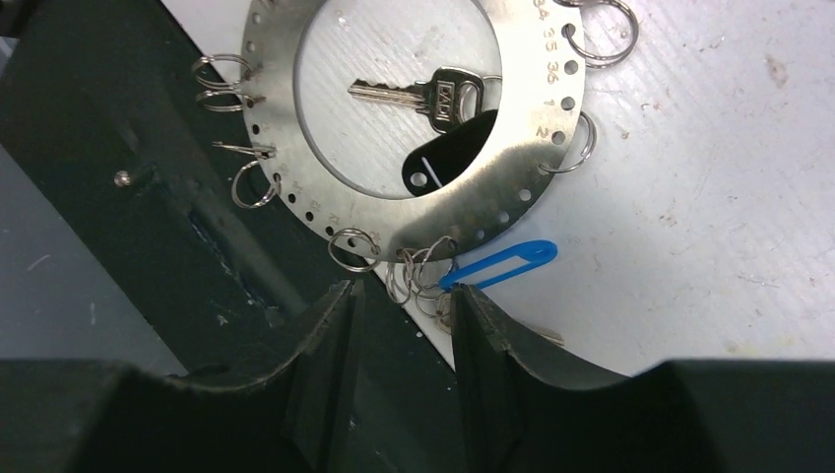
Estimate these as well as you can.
Prompt: Moving the gripper left: does that take it away from the silver key seen at [434, 96]?
Response: Yes

Prompt: Which way does the silver key seen at [434, 96] have to go in the picture to reach the blue tag seen at [504, 262]? Up or down?
Response: Down

Prompt: Which way in the frame, right or left, does the blue tag seen at [504, 262] need to be nudged to align with the gripper?
Response: Left

